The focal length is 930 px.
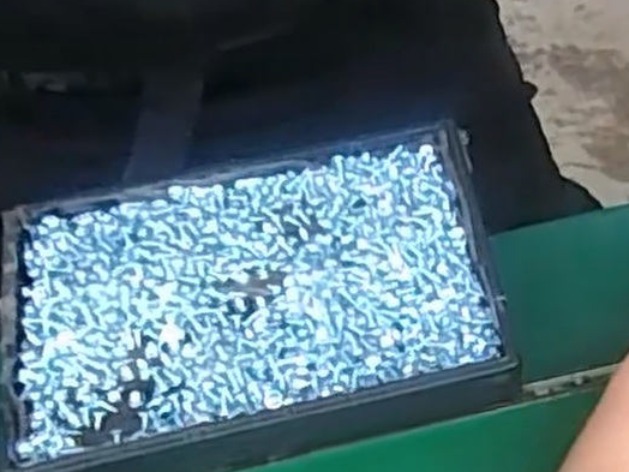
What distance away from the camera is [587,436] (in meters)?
0.188

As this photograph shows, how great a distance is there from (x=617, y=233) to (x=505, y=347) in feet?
0.185

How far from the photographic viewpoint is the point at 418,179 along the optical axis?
0.285m

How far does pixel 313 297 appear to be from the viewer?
0.269 meters

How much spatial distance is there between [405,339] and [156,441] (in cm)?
6.9

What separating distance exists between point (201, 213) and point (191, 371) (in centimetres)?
5.2

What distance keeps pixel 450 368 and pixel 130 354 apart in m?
0.089

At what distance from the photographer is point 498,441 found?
0.834 ft

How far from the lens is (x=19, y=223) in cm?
30.1

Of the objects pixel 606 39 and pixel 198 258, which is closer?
pixel 198 258

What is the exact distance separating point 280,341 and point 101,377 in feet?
0.161

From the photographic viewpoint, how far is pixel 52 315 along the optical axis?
278 mm

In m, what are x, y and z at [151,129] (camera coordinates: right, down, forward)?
(-0.065, -0.044, 0.417)

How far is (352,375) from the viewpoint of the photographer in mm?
253

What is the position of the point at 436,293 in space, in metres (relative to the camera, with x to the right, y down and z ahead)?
(0.035, 0.016, 0.262)

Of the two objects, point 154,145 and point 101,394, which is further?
point 154,145

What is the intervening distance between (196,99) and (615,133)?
84.2 centimetres

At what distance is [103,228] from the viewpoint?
0.969 ft

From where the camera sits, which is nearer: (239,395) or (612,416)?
(612,416)

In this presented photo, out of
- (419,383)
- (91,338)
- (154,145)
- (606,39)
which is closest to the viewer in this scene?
(419,383)

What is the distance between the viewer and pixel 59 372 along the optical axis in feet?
0.890

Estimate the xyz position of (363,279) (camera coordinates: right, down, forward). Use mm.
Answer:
(15, 13, 269)

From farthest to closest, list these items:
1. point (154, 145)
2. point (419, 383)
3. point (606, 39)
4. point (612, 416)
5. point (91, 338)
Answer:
point (606, 39) → point (154, 145) → point (91, 338) → point (419, 383) → point (612, 416)
